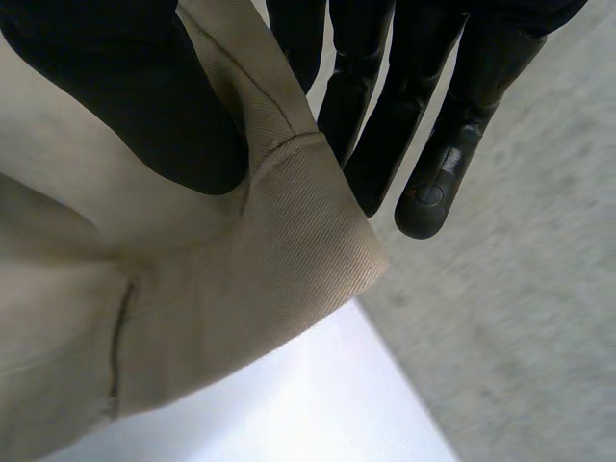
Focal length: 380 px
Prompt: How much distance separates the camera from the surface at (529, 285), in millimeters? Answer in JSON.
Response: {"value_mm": 592}

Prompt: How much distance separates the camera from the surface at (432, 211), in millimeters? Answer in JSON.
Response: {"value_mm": 109}

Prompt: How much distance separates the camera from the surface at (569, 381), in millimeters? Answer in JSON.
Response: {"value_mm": 566}

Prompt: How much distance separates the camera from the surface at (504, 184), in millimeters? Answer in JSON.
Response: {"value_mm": 612}

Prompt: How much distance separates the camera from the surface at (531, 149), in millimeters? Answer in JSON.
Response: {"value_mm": 593}

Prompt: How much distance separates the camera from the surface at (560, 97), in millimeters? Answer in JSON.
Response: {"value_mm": 575}

